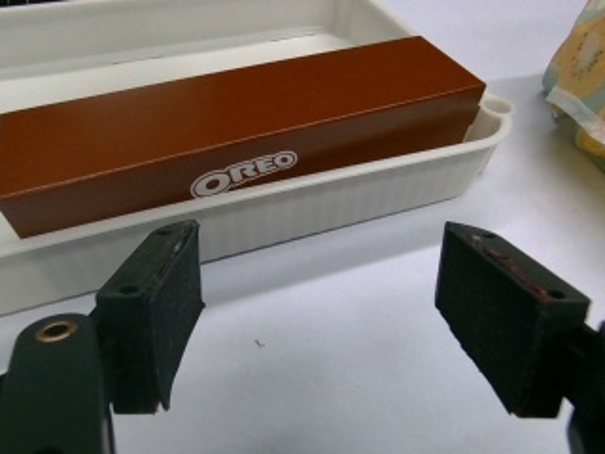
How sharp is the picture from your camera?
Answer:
It's a bit soft and grainy, but the main shapes and the large lettering are still clear.
Ranking the spot at <2, 326> and the spot at <67, 21> by distance from the camera, which comes out farther? Reply in plain English.
Answer:
The spot at <67, 21>, I'd say.
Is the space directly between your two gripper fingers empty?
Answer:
Yes, you aren't holding anything between your fingers.
From the camera, how far is the spot at <324, 135> in cm? Reply in plain English.
Answer:
The depth is 15.8 cm.
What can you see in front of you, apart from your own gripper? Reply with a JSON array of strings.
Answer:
["long brown Oreo box", "white plastic tray", "patterned package partly in view", "white surface"]
